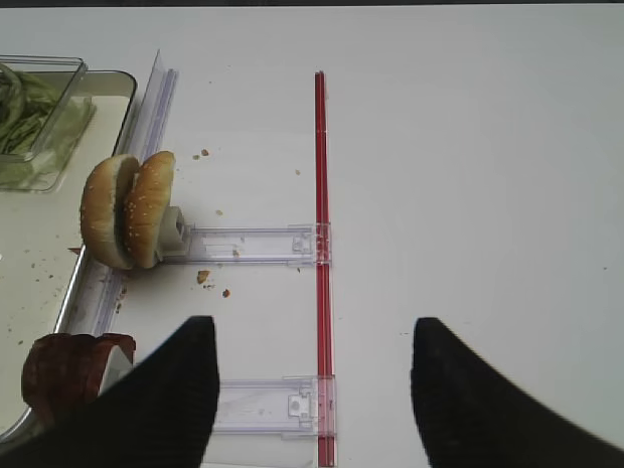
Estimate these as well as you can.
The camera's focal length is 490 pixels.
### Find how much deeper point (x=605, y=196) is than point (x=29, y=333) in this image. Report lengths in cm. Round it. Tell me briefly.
7 cm more distance.

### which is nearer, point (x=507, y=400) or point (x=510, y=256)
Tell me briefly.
I'd say point (x=507, y=400).

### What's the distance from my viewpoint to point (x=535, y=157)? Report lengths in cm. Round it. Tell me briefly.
47 cm, roughly.

